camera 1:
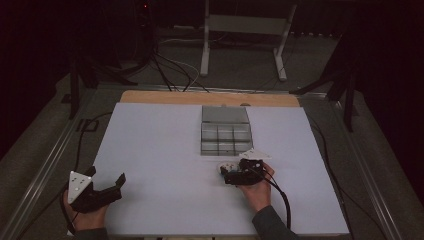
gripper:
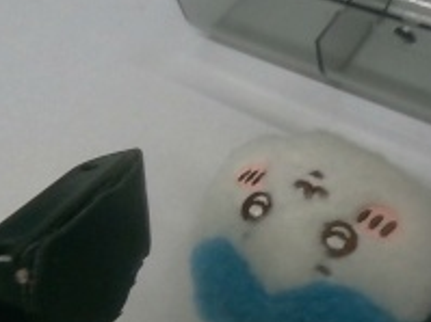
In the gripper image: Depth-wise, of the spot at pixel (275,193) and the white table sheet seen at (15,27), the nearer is the spot at pixel (275,193).
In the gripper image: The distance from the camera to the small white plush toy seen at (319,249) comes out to 101 mm.
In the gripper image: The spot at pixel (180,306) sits 138 mm from the camera.
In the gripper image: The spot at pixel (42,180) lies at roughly 177 mm from the camera.
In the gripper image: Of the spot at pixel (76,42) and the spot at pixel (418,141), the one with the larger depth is the spot at pixel (76,42).
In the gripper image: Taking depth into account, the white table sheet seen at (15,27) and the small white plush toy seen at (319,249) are 190 mm apart.
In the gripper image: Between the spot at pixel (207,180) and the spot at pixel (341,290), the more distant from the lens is the spot at pixel (207,180).
